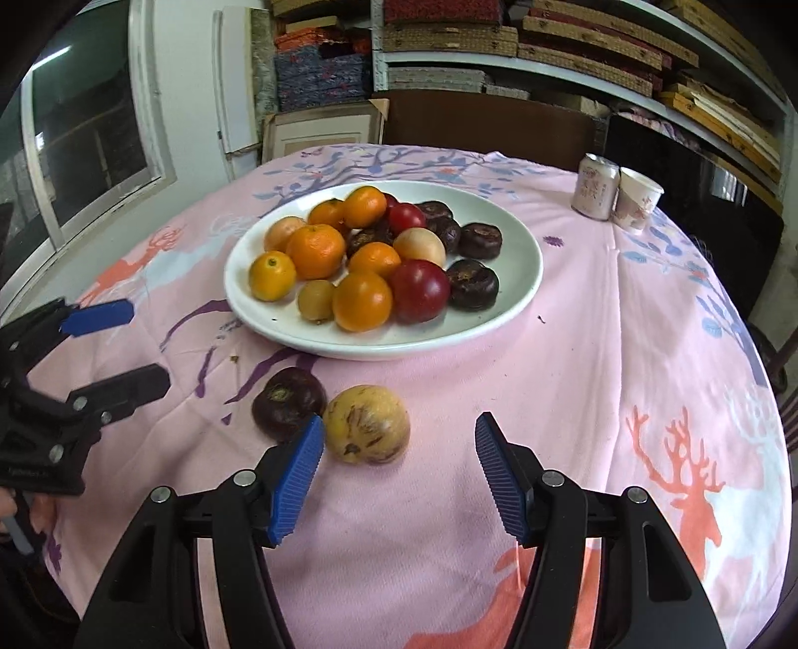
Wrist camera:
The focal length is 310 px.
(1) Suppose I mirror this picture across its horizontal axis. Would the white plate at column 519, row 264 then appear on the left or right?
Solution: Right
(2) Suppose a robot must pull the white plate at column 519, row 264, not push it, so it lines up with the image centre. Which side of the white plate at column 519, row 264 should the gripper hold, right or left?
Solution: Left
